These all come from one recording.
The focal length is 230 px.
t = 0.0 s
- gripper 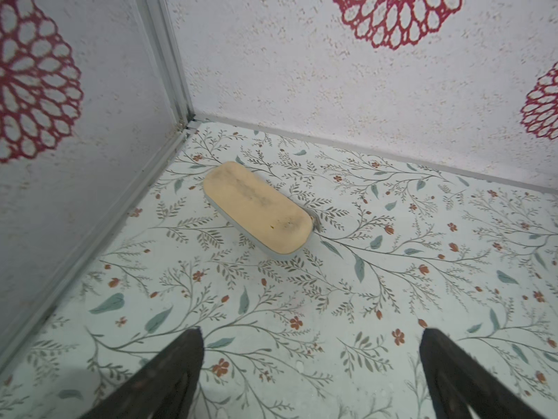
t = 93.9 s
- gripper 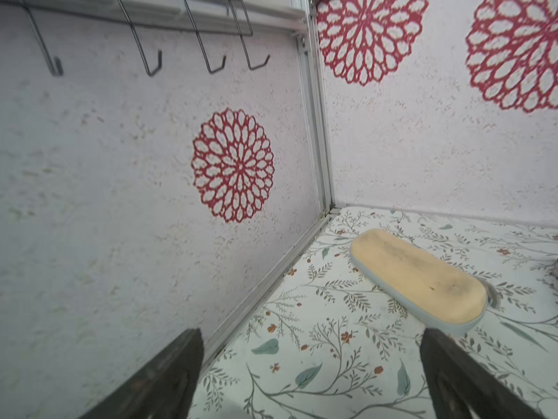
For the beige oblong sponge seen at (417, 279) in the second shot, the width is 7 centimeters.
